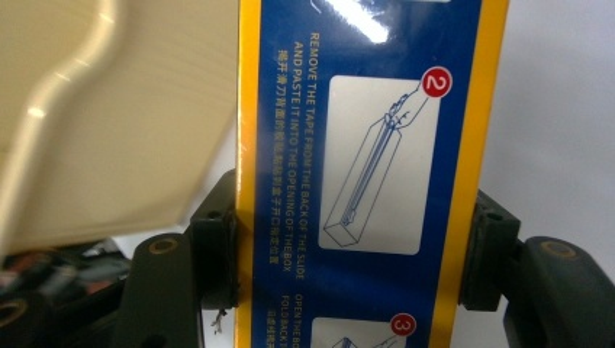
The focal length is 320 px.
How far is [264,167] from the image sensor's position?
7.5 centimetres

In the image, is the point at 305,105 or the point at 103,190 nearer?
the point at 305,105

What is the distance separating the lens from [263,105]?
0.237 feet

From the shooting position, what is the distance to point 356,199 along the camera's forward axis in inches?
2.94

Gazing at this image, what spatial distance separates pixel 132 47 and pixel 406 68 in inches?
7.45

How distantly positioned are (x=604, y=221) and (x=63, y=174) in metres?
0.32

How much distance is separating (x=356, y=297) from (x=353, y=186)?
0.03 m

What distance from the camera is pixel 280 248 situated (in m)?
0.08

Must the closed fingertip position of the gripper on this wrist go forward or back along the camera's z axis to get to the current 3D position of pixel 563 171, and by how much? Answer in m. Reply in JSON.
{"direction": "forward", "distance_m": 0.066}

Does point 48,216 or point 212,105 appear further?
point 212,105

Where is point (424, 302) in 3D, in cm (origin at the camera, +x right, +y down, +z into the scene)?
(2.9, 3.2, 7.9)

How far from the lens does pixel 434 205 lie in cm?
7.4

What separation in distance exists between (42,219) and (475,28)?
267mm

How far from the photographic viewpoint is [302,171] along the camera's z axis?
7.4cm

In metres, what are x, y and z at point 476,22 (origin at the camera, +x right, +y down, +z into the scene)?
(0.036, -0.032, 0.066)

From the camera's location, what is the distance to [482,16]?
66mm

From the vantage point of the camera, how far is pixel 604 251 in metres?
0.17

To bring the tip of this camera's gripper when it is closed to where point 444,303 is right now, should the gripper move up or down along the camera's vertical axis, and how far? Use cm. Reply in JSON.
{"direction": "down", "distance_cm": 2.6}

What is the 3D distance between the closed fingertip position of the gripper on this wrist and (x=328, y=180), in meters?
0.04

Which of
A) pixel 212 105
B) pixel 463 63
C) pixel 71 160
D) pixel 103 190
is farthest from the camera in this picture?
pixel 212 105

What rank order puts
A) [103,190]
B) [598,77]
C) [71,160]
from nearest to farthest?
1. [598,77]
2. [71,160]
3. [103,190]

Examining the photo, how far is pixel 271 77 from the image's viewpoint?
7.1 centimetres

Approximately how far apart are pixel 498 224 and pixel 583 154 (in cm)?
15.3

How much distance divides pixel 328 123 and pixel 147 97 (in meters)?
0.20

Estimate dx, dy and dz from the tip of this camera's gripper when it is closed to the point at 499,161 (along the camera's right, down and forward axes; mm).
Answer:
(111, -14, 82)

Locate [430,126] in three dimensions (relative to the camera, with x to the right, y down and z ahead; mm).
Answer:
(28, -11, 71)

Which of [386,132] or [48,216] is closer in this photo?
[386,132]
